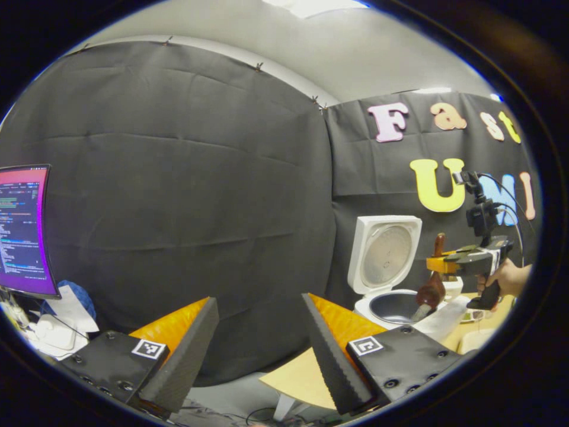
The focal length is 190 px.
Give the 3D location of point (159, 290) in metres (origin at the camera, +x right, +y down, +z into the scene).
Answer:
(-0.426, 0.309, 0.502)

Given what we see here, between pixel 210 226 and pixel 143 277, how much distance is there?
0.332m

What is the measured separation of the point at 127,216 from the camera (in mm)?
434

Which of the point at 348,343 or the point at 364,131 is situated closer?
the point at 348,343

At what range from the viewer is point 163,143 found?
1.695 ft

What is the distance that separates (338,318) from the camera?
0.106m

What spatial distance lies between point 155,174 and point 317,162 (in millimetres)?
1002

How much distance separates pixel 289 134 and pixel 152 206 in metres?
0.884

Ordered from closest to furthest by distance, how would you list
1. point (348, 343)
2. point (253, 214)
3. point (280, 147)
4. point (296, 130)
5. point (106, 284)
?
point (348, 343)
point (106, 284)
point (253, 214)
point (280, 147)
point (296, 130)

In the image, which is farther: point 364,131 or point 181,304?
point 364,131

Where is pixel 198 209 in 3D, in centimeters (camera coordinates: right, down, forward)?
(-30.6, -1.9, 62.9)

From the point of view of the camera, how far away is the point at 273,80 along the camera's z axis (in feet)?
3.312

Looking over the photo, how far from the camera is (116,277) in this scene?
392mm

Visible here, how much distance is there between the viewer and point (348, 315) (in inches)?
4.27

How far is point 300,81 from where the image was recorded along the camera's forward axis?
2300mm

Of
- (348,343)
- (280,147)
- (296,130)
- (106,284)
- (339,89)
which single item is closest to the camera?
(348,343)

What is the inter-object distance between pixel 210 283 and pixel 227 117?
2.683 ft

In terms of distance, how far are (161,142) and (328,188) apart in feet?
3.410

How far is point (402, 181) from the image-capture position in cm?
97.6

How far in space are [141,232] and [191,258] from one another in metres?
0.212

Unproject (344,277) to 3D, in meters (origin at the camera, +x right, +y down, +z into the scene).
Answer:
(0.395, 0.458, 1.117)

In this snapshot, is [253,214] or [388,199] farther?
[388,199]

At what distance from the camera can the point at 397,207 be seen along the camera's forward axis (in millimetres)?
985
